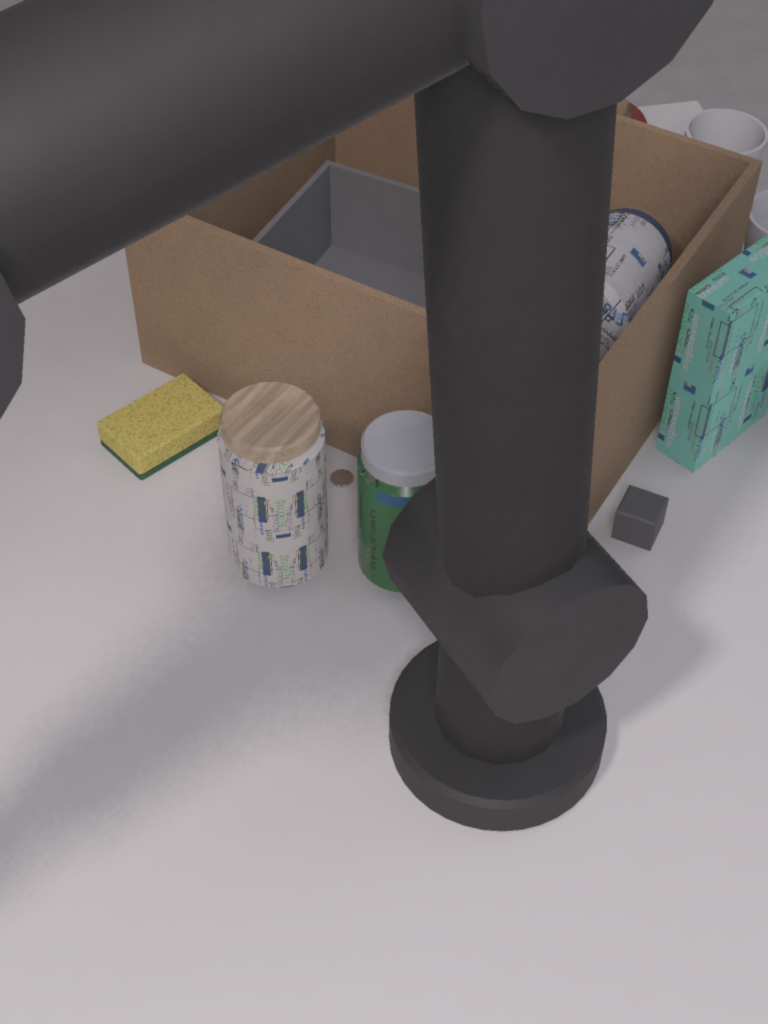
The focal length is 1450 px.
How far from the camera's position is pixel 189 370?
46.96 inches

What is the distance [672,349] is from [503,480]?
1.461 ft

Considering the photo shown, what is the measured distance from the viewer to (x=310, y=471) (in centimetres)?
97.9

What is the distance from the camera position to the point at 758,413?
3.842ft

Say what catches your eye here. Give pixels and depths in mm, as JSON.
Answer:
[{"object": "jar", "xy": [274, 483], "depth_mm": 970}, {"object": "cube", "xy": [639, 517], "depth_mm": 1066}]

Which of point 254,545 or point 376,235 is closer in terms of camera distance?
point 254,545

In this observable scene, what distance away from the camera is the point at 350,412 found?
1116 millimetres

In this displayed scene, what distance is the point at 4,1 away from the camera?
308.0cm

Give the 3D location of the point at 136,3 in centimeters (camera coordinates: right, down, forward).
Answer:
(-7.7, -15.8, 45.1)

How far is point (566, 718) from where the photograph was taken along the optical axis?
94.3 centimetres

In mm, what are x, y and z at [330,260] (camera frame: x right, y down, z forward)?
(-48, -226, 1307)

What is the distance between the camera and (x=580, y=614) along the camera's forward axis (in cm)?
79.2

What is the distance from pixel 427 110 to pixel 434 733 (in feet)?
1.537

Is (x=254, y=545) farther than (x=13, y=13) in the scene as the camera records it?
Yes

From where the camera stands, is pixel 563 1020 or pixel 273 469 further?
pixel 273 469

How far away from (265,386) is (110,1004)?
40.7 cm

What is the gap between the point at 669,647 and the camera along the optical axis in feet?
3.365

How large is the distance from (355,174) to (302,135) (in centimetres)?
78.0
